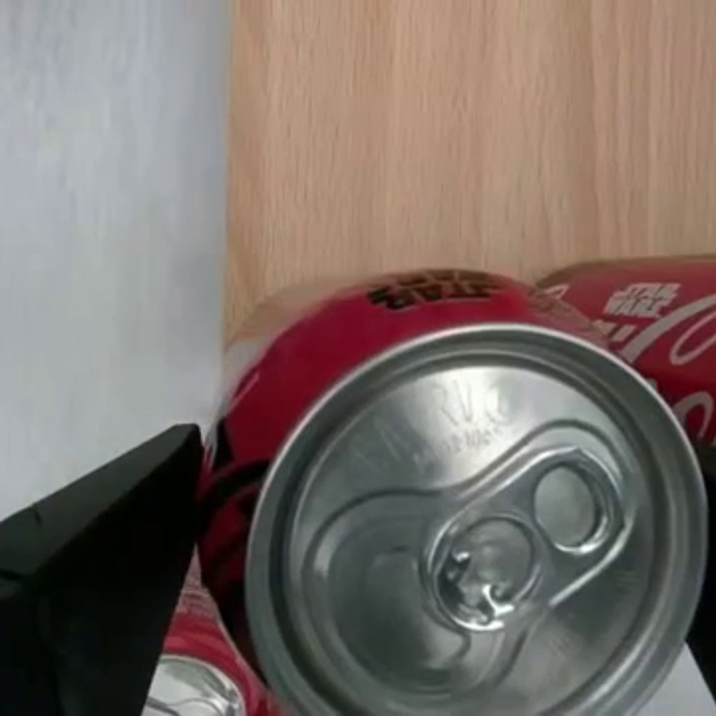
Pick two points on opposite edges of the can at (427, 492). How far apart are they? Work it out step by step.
True size ≈ 6.3 cm
Opposite edges: (199, 495), (701, 490)
Apparent size = √((701 − 199)² + (495 − 490)²) = 502 px
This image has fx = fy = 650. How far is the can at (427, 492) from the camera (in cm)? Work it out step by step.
Depth = focal length × true size ÷ apparent size = 650 × 6.3 ÷ 502 = 8.2 cm
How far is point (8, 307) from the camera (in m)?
0.307
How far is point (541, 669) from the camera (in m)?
0.078
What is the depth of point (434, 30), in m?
0.180
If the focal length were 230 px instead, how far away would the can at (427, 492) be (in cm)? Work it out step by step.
Depth = focal length × true size ÷ apparent size = 230 × 6.3 ÷ 502 = 2.9 cm
